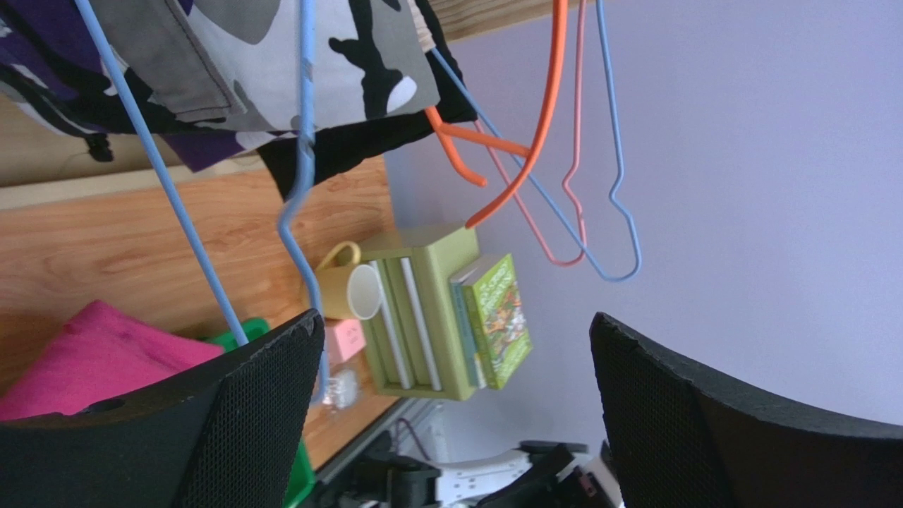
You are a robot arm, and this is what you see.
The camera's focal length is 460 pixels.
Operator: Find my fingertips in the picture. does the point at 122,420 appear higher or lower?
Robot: Lower
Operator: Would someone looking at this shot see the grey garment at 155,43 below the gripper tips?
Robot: No
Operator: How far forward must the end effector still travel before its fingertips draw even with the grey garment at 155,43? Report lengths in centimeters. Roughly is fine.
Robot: About 16 cm
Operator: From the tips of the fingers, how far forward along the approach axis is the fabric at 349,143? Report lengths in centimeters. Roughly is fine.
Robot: About 27 cm
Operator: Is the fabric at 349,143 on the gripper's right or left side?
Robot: Left
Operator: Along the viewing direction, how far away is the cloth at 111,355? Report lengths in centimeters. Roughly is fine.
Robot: About 35 cm
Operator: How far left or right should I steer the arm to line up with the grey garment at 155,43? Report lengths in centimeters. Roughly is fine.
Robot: Left by 16 cm
